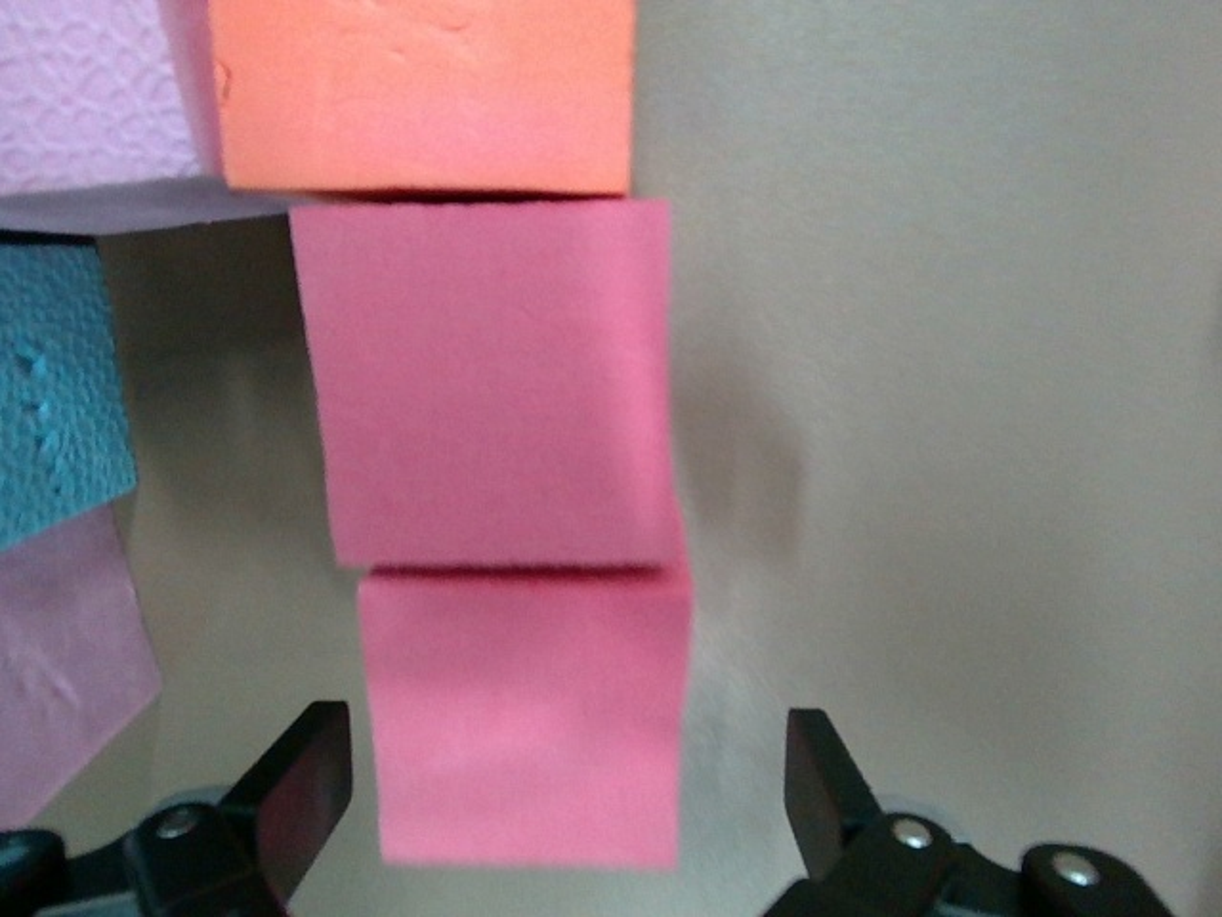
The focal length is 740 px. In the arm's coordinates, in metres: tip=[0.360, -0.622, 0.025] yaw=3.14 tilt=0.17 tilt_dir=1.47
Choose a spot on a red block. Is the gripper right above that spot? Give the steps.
Red block: at (526, 719)
Spot straight below the gripper: (570, 746)
Gap right in the image: about -0.005 m
Gap up in the image: about 0.023 m
Image right, in the arm's axes = (cos(yaw), sin(yaw)) = (cos(3.14), sin(3.14)) = (-1.000, 0.002)
Image up, in the arm's axes = (-sin(yaw), cos(yaw)) = (-0.002, -1.000)
Move = gap right * image right + gap up * image up = -0.005 * (-1.000, 0.002) + 0.023 * (-0.002, -1.000) = (0.005, -0.023) m
New position = tip + move = (0.360, -0.622) + (0.005, -0.023) = (0.365, -0.645) m
Length of the move = sqrt(0.005^2 + (-0.023)^2) = 0.024 m
Lined up (within 0.02 m)? 0.024 >= 0.02, so no
